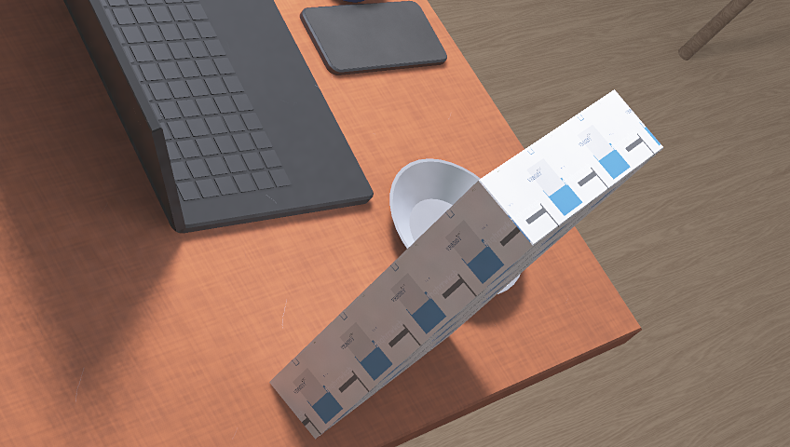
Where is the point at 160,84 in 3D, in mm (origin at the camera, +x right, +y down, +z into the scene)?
(-192, -114, 1469)

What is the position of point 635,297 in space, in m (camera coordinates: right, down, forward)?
(0.404, 0.124, 3.008)

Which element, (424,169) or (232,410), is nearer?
(232,410)

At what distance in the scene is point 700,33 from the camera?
3.439 metres

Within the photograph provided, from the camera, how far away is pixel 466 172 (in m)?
1.606

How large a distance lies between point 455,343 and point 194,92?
11.92 inches

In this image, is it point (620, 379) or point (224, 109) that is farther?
point (620, 379)

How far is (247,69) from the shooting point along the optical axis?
1.537 m

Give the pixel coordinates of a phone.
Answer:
[373, 37]

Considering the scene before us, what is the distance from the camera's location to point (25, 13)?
1448 mm

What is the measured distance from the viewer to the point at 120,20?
1.484 metres

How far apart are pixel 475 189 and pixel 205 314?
0.953 feet

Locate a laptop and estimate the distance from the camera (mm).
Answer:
(220,110), 1491 mm

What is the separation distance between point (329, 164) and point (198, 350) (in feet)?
0.799

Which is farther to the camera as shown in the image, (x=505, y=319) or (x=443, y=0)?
(x=443, y=0)

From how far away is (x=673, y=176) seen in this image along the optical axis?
325.3 cm

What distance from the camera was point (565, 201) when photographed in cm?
122.3

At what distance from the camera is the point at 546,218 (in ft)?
3.944

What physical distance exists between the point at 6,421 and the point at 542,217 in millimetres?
393
